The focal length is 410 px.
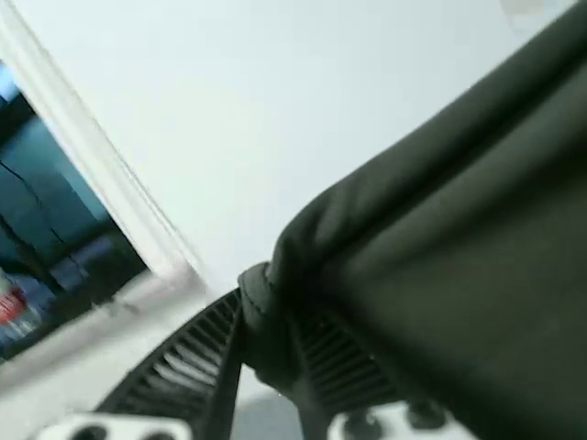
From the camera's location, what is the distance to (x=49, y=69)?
54.8cm

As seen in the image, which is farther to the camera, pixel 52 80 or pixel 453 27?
pixel 52 80

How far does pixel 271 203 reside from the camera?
0.574 meters

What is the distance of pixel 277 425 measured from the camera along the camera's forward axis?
23.96 inches

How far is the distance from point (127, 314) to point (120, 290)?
43 mm

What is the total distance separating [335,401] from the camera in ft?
0.275

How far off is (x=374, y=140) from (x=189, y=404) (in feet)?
1.589

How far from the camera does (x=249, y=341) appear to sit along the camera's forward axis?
12.2 cm

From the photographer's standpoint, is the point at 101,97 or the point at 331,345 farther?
the point at 101,97

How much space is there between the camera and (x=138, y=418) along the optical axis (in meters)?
0.073

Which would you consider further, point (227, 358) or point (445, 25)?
point (445, 25)

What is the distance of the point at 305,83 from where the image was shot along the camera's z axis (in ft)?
1.719

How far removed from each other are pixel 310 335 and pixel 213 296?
1.804ft

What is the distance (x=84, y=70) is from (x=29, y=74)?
70 mm

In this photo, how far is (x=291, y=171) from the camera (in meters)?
0.556

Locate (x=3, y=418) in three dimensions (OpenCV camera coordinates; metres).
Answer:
(-0.543, 0.371, 0.770)

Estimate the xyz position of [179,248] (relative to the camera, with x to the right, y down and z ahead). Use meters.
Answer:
(-0.168, 0.042, 0.615)

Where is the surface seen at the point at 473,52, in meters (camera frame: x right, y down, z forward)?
(0.213, -0.198, 0.489)

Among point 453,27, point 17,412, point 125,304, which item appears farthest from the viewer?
point 17,412

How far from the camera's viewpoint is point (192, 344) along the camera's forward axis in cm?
10.1

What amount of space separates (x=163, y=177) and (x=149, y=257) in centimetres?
12.3

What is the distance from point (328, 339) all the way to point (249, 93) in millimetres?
476

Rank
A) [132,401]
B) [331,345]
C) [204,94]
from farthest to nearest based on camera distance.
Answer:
[204,94]
[331,345]
[132,401]
